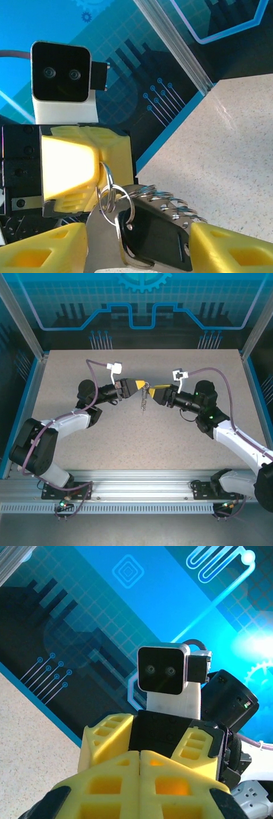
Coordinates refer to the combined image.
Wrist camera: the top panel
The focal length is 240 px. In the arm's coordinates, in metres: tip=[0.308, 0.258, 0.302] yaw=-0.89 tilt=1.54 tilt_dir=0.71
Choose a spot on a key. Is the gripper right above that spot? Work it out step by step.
Key: at (154, 237)
Spot straight below the gripper: (159, 253)
Gap right in the picture ≈ 0.000 m
Gap up in the picture ≈ 0.006 m
Picture right, in the arm's axes = (cos(yaw), sin(yaw)) = (cos(-0.89), sin(-0.89)) = (0.629, -0.777)
Picture up, in the arm's axes = (-sin(yaw), cos(yaw)) = (0.777, 0.629)
Move = gap right × picture right + gap up × picture up = 0.000 × (0.629, -0.777) + 0.006 × (0.777, 0.629) = (0.005, 0.004) m
Goal = tip + move = (0.308, 0.258) + (0.005, 0.004) = (0.313, 0.262) m
Length of the move = √(0.005² + 0.004²) = 0.006 m
Lined up (within 0.02 m)? 0.006 < 0.02, so yes
